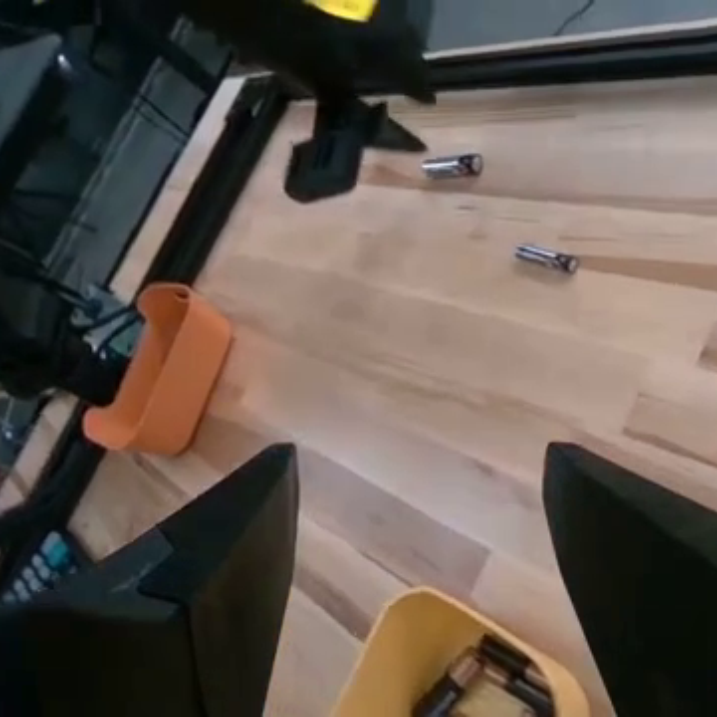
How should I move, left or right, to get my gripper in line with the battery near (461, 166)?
right
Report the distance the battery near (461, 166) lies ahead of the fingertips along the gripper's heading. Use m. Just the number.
0.418
